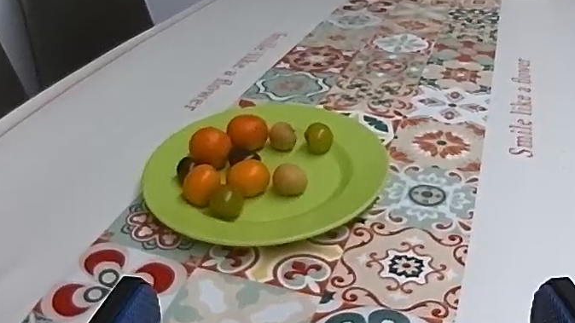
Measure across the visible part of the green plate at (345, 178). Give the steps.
Actual span ≈ 21.7 cm
Edge pixels: (142, 178), (388, 172)
Span in pixels = √((388 − 142)² + (178 − 172)²) = 246 px
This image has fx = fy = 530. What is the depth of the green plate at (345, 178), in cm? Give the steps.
Distance = focal length × actual span ÷ span in pixels = 530 × 21.7 ÷ 246 = 46.8 cm
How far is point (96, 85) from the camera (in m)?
0.67
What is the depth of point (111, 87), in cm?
66.2
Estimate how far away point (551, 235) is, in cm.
39.9
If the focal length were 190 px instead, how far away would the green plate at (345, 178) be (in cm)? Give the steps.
Distance = focal length × actual span ÷ span in pixels = 190 × 21.7 ÷ 246 = 16.8 cm
